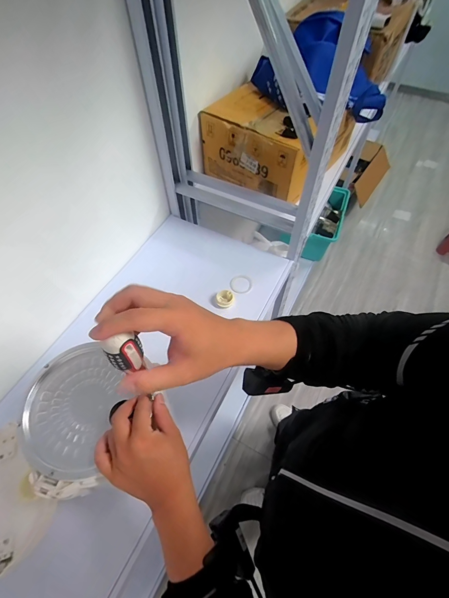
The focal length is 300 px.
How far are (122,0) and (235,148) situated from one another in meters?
0.42

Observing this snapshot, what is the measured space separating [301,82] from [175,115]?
1.034 ft

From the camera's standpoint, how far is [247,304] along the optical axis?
0.76m

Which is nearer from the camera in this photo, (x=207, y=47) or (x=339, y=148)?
(x=207, y=47)

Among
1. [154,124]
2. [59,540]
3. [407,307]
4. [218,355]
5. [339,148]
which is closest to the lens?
[218,355]

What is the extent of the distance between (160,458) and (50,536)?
0.33 metres

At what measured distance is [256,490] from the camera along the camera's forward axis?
1312 millimetres

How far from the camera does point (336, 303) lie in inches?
83.77

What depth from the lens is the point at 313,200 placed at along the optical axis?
2.349 ft

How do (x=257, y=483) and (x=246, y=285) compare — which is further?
(x=257, y=483)

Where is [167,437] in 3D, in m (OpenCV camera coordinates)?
(-0.074, 0.180, 0.388)

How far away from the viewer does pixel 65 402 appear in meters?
0.43

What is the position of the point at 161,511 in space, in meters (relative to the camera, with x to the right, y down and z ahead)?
(-0.075, 0.255, 0.357)

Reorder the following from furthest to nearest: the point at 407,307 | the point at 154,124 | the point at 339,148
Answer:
the point at 407,307 > the point at 339,148 > the point at 154,124

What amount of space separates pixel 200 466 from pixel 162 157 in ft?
4.21

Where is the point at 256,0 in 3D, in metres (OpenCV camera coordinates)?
(0.050, -0.475, 0.472)

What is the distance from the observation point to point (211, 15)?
0.84 m

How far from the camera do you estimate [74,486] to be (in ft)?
1.28

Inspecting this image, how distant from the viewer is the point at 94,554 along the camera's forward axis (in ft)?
1.73

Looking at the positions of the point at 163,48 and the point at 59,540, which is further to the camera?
the point at 163,48

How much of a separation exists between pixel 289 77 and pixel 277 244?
45.71 inches

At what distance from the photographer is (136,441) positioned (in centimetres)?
35.8

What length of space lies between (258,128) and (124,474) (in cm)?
89.2
